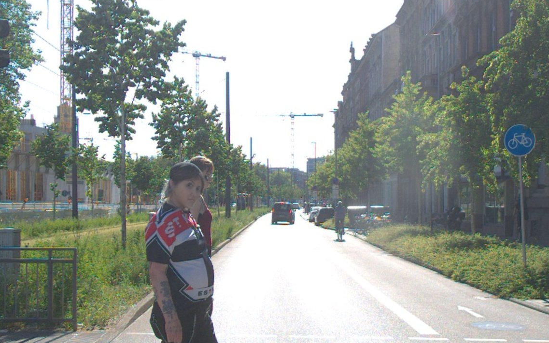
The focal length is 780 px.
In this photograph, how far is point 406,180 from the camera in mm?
65253

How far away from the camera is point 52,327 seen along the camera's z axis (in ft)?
31.5

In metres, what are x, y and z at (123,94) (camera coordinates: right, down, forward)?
(-3.12, -1.52, 16.32)

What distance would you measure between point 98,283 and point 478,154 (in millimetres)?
16306

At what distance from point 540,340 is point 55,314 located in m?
5.92

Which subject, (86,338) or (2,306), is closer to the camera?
(86,338)

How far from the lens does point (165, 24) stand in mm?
16857

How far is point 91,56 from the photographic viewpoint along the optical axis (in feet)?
51.1

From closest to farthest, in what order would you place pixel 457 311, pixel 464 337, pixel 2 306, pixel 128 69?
1. pixel 464 337
2. pixel 2 306
3. pixel 457 311
4. pixel 128 69

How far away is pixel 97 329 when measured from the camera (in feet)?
31.5

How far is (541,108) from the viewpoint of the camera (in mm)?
15311

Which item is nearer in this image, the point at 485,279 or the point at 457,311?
the point at 457,311

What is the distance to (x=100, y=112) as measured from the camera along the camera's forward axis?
1736cm

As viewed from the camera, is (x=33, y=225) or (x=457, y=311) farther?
(x=33, y=225)

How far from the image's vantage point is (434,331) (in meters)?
9.86

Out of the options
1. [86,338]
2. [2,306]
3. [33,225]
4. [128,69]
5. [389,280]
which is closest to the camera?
[86,338]

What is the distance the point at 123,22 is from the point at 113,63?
33.9 inches

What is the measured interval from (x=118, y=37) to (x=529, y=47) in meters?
8.40

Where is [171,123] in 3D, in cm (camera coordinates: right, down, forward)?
(-342, -152, 2597)

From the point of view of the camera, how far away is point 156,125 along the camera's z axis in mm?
26586

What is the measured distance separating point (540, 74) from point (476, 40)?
92.8 feet

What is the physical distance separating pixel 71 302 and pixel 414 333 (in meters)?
4.36

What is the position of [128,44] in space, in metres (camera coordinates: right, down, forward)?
(-3.00, -2.49, 16.22)
